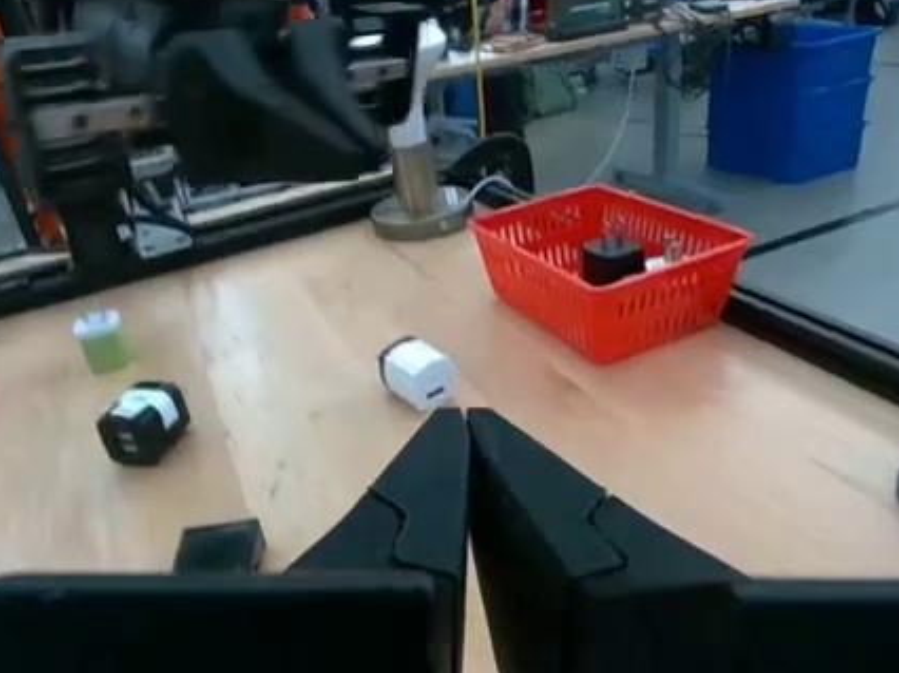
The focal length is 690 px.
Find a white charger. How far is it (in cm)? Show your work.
Pixel: (418, 374)
Endpoints: (384, 351), (453, 397)
Span in the image = √((453 − 384)² + (397 − 351)²) = 83 px
Physical span ≈ 4.6 cm
Distance from the camera = focal length × physical span / span in the image = 690 × 4.6 / 83 = 38.2 cm
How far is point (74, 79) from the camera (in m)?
0.244
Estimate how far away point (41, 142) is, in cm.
23.8
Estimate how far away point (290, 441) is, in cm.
37.5
